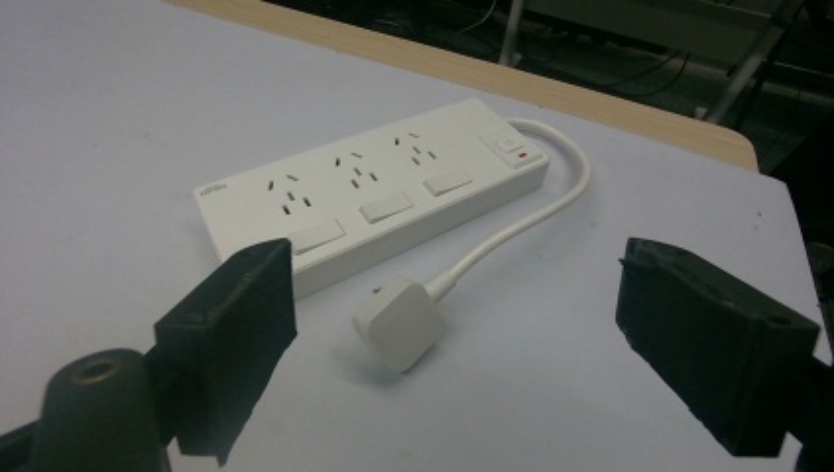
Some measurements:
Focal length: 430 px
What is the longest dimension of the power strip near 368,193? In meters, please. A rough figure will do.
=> 0.21
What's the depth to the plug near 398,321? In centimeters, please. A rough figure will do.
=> 20
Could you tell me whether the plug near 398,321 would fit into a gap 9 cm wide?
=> yep
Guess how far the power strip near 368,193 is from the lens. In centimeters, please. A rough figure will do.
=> 26
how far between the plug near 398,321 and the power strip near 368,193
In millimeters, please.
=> 90
